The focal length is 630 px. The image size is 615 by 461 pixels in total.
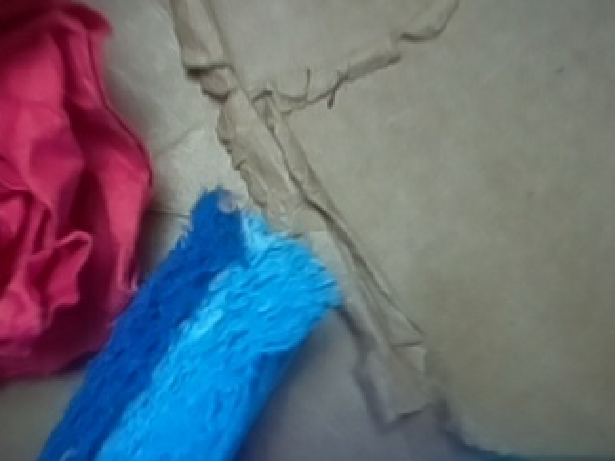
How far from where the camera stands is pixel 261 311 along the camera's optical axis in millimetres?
77

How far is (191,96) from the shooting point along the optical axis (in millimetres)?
103

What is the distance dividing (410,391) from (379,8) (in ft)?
0.211

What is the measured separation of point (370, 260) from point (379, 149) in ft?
0.061

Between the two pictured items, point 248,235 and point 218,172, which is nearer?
point 248,235

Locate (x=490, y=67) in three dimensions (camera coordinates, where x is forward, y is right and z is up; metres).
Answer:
(0.114, 0.031, 0.028)

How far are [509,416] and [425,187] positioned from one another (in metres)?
0.040

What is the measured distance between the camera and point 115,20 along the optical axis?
102 millimetres

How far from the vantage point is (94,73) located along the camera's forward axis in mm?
77

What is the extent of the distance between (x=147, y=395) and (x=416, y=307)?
0.163ft

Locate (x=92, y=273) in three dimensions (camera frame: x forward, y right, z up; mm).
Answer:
(77, -27, -5)

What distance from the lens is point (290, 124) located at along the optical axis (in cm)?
10.7

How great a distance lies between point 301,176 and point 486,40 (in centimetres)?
4.1

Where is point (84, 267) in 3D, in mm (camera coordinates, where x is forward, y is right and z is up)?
(74, -27, -4)

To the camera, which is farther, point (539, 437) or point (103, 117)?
point (539, 437)

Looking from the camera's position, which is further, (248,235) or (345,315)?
(345,315)

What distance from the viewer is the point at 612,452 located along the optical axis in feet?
0.356

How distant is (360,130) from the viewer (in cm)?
10.9

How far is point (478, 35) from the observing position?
11.5 cm

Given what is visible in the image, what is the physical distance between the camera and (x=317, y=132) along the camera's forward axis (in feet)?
0.354

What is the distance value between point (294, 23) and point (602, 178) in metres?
0.058
